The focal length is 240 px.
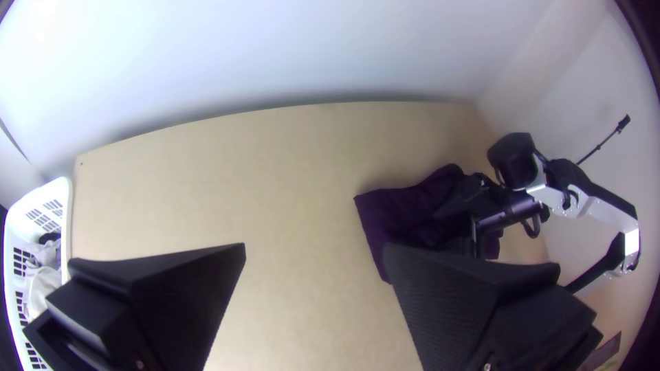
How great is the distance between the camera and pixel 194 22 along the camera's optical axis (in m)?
0.31

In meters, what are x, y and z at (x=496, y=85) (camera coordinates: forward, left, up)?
(0.817, -0.894, 0.513)

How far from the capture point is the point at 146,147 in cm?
37.5

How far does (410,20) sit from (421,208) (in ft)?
1.50

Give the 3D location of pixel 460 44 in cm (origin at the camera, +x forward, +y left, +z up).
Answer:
(54.1, -47.3, 46.8)

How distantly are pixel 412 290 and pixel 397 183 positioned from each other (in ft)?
1.30

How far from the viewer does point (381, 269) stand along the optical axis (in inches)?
13.86

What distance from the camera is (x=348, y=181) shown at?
430 mm

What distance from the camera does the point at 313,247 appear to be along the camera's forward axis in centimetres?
36.1

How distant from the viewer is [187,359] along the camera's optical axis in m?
0.06

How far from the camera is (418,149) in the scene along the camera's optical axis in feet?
1.67

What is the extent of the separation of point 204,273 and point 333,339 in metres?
0.31

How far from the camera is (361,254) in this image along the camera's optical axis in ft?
1.22

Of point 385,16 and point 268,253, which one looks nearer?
point 268,253

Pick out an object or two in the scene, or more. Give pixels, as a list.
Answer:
- white basket (67, 206)

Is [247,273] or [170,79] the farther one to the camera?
[170,79]

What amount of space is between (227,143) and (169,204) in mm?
154

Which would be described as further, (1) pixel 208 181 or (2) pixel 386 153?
(2) pixel 386 153
